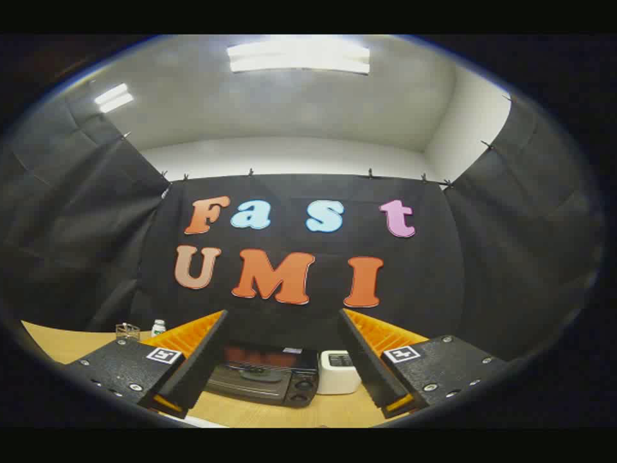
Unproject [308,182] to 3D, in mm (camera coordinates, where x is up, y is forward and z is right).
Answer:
(418, 1137, 17)

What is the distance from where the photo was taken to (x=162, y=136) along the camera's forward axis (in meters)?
0.81

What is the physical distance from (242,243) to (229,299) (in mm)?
408

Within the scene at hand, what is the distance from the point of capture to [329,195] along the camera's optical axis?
1.13m

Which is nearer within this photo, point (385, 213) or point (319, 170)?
point (385, 213)

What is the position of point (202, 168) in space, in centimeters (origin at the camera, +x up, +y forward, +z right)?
(75.7, 112.9, -116.8)

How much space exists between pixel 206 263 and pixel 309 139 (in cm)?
204.4

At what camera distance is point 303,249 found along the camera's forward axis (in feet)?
3.06

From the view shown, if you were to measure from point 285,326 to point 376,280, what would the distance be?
0.70 m

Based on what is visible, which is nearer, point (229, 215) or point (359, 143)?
point (229, 215)

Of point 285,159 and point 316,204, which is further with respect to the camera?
point 285,159

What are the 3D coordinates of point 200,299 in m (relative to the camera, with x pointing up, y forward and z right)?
(-0.486, 0.644, -0.698)

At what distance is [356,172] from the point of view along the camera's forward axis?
165.0 centimetres

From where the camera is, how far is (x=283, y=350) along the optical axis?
68.6 cm

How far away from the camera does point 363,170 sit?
1678 mm

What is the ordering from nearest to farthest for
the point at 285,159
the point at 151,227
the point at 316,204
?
the point at 151,227
the point at 316,204
the point at 285,159

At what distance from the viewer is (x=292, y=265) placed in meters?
0.88

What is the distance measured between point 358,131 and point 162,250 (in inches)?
106.59

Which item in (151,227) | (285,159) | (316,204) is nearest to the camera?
(151,227)

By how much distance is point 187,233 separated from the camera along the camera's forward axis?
26.44 inches

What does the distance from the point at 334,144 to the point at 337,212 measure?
1358 mm

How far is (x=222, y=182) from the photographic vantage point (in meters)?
0.90

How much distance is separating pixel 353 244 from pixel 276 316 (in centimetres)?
71.9
